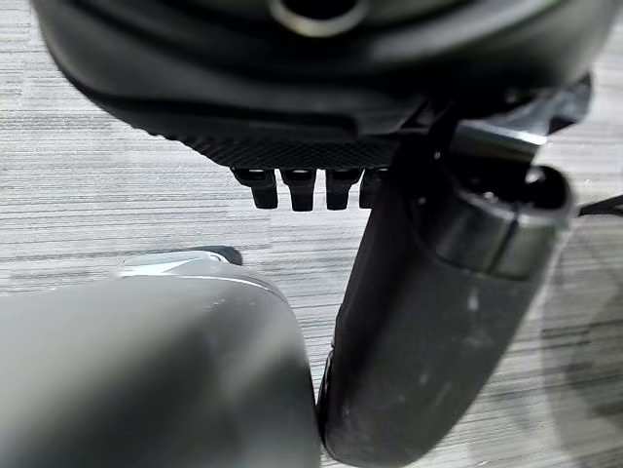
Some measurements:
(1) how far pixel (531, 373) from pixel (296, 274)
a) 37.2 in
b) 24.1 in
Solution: b
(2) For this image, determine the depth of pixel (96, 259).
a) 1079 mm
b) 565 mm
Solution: b
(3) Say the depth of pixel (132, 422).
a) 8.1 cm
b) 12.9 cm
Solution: a
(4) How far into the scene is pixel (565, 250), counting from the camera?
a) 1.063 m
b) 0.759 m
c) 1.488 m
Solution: b
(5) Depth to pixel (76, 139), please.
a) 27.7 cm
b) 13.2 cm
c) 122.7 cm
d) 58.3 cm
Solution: d
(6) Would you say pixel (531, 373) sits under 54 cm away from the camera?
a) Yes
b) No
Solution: b
